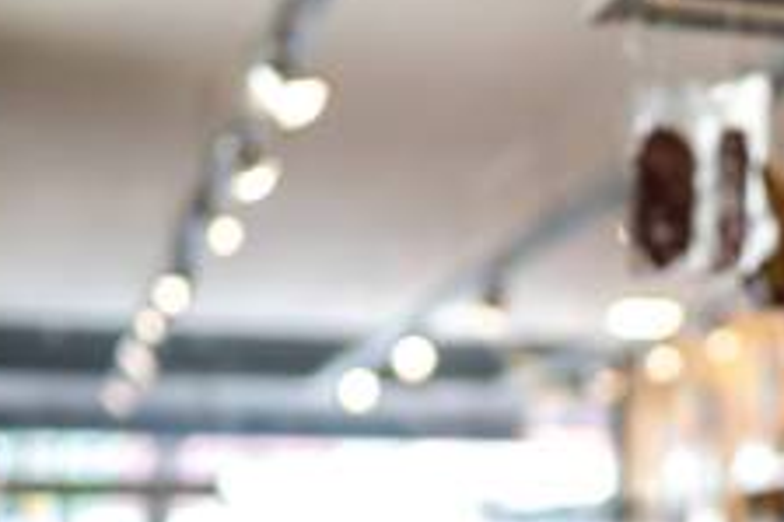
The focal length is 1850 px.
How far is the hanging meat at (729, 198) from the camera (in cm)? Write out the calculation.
Opposite edges: (734, 126), (730, 269)
Actual size ~ 25.3 cm
Size in the image = sqrt((734 - 730)**2 + (269 - 126)**2) = 143 px
Distance from the camera = focal length * actual size / size in the image = 1850 * 25.3 / 143 = 327.3 cm
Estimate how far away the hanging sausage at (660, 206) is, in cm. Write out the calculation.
Opposite edges: (667, 125), (658, 270)
Actual size ~ 26.0 cm
Size in the image = sqrt((667 - 658)**2 + (270 - 125)**2) = 145 px
Distance from the camera = focal length * actual size / size in the image = 1850 * 26.0 / 145 = 331.7 cm
